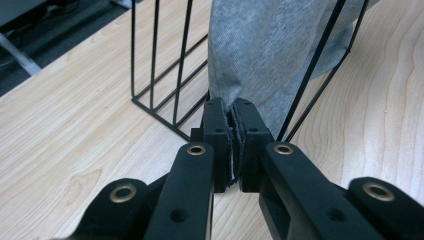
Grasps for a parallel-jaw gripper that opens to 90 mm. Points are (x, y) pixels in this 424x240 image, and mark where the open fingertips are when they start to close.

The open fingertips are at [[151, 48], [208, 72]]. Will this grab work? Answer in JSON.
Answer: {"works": false, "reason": "slips"}

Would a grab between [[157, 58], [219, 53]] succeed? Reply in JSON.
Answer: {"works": true}

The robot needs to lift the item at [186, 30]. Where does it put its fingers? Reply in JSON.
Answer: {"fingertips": [[153, 84], [199, 38]]}

